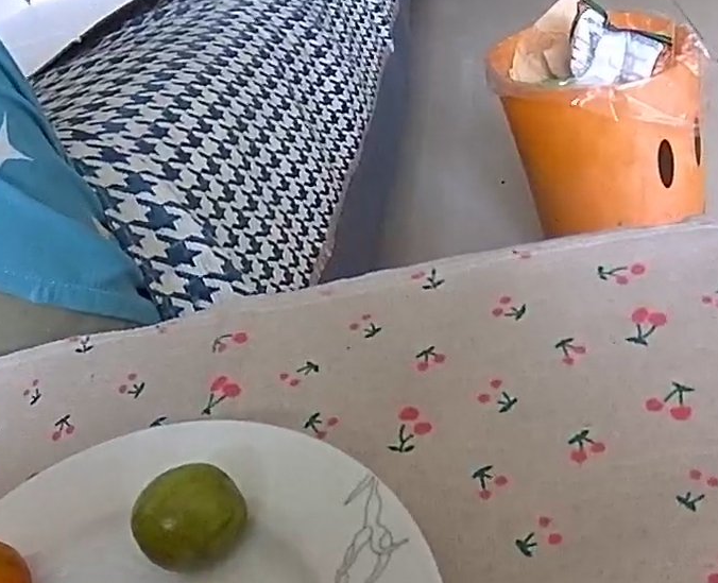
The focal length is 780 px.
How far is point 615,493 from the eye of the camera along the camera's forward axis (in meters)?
0.204

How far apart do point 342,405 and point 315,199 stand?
425mm

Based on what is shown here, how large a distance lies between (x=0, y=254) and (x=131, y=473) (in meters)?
0.125

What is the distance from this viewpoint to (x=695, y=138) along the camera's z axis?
25.32 inches

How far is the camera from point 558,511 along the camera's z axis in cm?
20.5

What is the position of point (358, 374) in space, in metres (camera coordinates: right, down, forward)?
(0.000, 0.029, 0.277)

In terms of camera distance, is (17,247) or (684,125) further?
(684,125)

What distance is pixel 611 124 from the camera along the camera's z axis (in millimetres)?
612

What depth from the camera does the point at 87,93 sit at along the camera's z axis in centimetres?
48.9

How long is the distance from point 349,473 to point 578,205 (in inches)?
20.50

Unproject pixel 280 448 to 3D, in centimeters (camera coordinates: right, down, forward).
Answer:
(-2.4, 4.8, 23.7)

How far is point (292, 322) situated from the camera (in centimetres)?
31.0

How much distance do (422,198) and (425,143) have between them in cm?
15.2

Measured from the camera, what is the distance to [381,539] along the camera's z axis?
0.648 feet

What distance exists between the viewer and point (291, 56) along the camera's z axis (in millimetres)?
720

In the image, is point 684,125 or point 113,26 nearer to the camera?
point 684,125

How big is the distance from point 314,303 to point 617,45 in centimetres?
43.8

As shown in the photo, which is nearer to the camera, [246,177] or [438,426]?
[438,426]

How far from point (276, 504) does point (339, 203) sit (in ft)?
1.787

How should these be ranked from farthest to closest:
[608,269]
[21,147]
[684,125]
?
[684,125] → [21,147] → [608,269]

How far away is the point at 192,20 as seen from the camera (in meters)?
0.641

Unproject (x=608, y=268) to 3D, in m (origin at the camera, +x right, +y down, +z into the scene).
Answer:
(0.091, -0.012, 0.281)

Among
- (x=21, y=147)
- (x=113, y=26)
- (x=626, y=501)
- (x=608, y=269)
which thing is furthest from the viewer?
(x=113, y=26)
